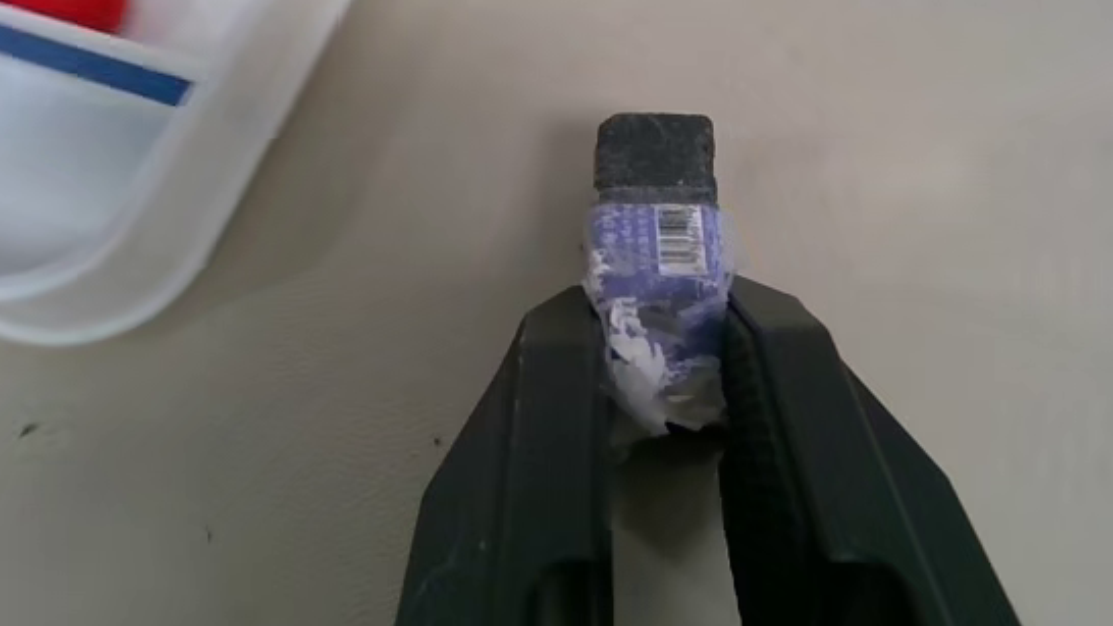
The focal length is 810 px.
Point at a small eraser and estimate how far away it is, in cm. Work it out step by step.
Pixel: (655, 239)
Endpoints: (586, 275), (730, 275)
Apparent size = 730 - 586 = 144 px
Real size ≈ 1.6 cm
Distance = focal length × real size / apparent size = 810 × 1.6 / 144 = 9.0 cm
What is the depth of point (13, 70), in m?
0.13
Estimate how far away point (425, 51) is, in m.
0.13
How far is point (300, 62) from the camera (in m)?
0.12
